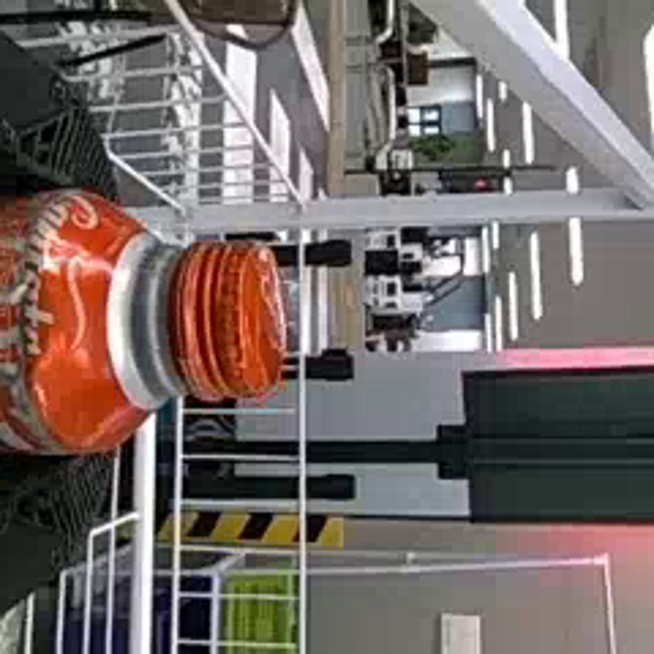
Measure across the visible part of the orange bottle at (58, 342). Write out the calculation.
Actual size ≈ 6.0 cm
Edges: (49, 191), (66, 452)
Size in the image = sqrt((66 - 49)^2 + (452 - 191)^2) = 262 px
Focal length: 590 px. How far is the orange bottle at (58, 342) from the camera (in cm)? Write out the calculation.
Depth = focal length * actual size / size in the image = 590 * 6.0 / 262 = 13.5 cm
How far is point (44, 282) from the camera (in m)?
0.119
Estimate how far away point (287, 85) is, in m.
4.909
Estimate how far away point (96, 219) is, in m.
0.136
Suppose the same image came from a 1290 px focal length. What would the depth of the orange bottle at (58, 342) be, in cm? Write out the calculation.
Depth = focal length * actual size / size in the image = 1290 * 6.0 / 262 = 29.5 cm
